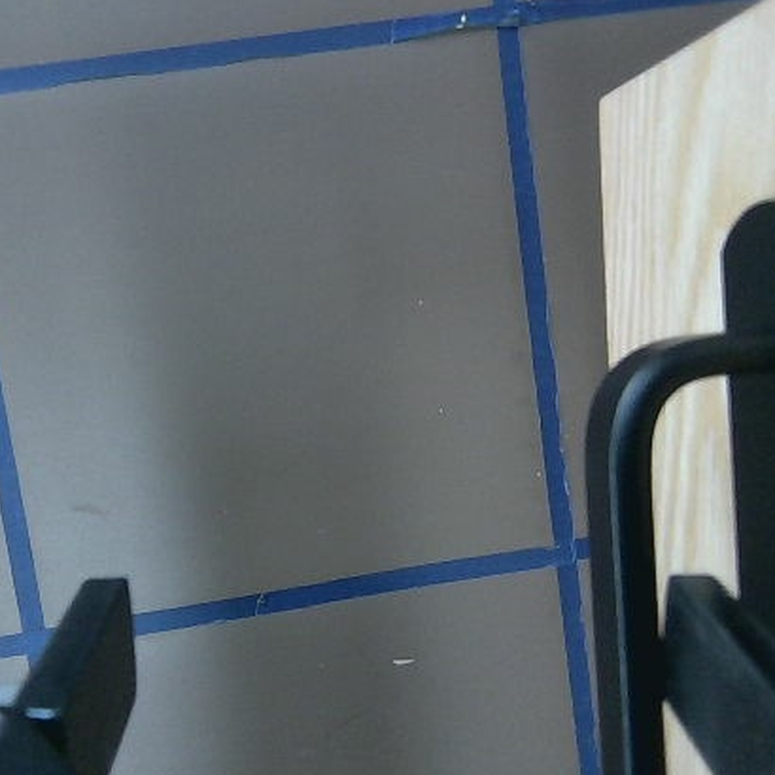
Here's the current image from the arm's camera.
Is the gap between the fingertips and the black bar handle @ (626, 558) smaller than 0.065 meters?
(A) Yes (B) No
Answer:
A
